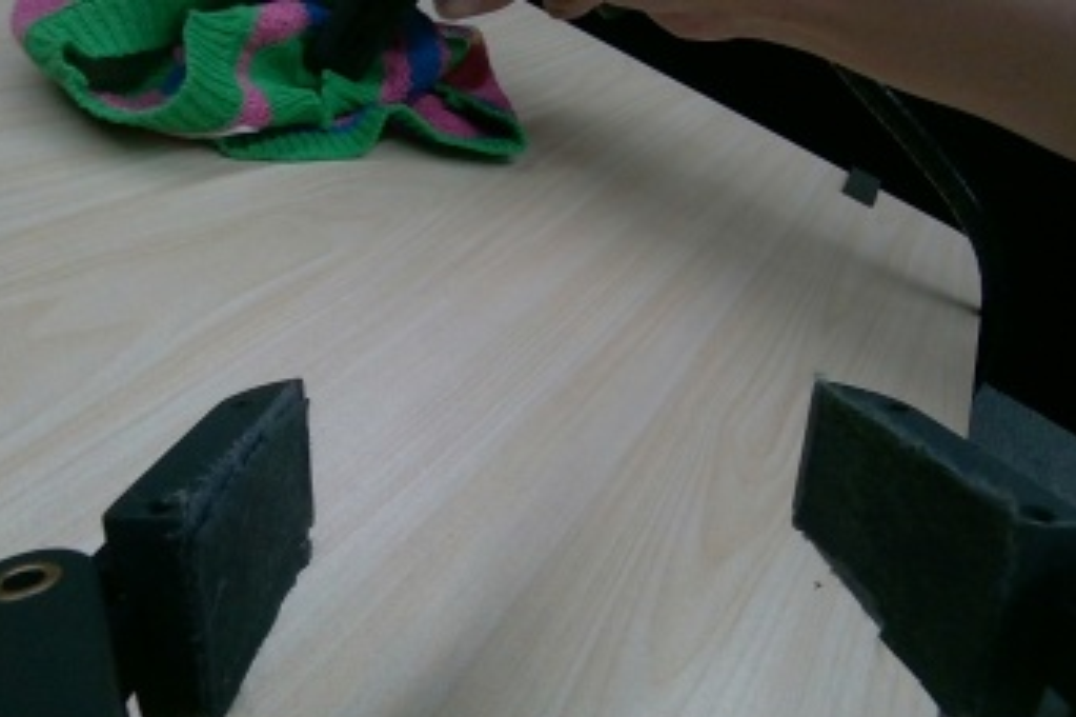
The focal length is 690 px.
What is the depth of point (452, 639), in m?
0.16
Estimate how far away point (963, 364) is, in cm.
31.5
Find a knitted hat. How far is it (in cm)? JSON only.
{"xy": [178, 67], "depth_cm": 26.2}
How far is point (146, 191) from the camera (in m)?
0.24
